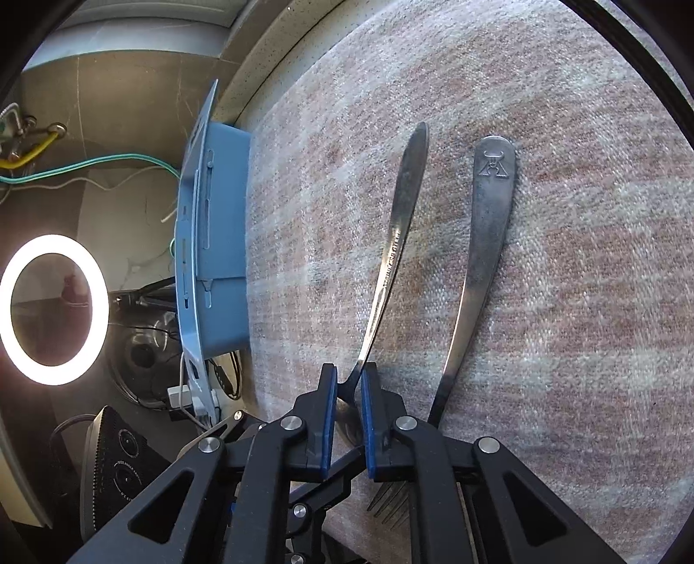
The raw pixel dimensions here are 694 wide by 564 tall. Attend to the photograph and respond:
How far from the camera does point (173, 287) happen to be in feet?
1.56

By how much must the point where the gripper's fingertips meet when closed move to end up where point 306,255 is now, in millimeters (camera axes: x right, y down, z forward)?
(-27, -64, 31)

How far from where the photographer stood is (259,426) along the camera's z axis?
5.63 inches

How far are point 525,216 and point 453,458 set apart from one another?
0.08 meters

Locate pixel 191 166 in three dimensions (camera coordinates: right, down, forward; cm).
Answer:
(-22.6, -19.4, 30.3)

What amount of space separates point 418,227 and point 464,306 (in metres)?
0.04

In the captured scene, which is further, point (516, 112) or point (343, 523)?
point (343, 523)

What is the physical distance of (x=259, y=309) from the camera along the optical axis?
21.7 centimetres

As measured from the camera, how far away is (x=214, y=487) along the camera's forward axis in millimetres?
52

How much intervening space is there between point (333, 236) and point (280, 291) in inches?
2.70

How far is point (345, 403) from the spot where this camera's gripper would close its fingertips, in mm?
19

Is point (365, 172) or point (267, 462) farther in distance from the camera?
point (365, 172)

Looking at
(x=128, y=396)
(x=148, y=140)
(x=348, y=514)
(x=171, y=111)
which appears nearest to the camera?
(x=348, y=514)

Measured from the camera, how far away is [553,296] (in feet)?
0.21

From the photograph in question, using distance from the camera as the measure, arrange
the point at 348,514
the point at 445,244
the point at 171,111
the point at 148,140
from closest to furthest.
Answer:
the point at 445,244
the point at 348,514
the point at 171,111
the point at 148,140

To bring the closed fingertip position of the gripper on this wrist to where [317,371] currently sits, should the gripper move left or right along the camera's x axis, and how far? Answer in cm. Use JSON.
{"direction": "left", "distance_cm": 2.0}

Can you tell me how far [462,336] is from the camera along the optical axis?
0.292ft

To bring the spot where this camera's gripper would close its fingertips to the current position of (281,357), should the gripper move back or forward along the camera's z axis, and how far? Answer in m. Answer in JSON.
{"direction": "forward", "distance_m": 0.066}

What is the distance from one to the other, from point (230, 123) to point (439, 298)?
495 mm

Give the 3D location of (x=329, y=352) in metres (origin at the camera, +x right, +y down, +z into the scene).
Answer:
(-0.011, 0.029, 0.150)

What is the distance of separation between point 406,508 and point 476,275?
0.410 ft

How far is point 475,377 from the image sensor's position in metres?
0.09

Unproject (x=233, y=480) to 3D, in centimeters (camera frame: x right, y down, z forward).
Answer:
(-3.5, 5.4, 6.3)

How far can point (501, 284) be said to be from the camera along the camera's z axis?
0.08 m

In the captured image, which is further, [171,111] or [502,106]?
[171,111]

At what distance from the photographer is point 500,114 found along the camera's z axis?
6.7cm

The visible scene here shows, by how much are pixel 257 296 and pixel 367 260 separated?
4.97 inches
